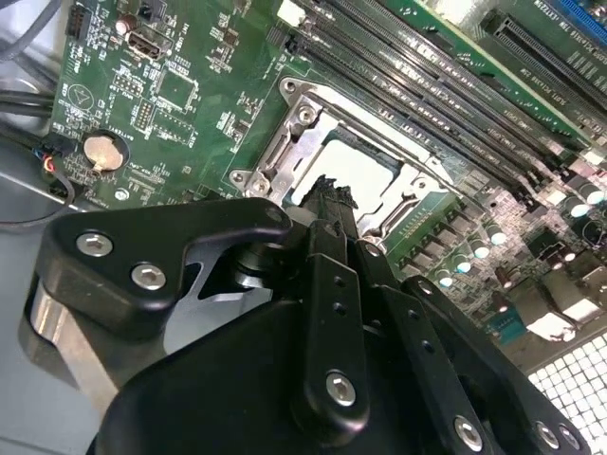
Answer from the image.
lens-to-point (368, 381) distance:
0.067 metres
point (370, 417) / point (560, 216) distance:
0.193 metres
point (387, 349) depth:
0.087 metres
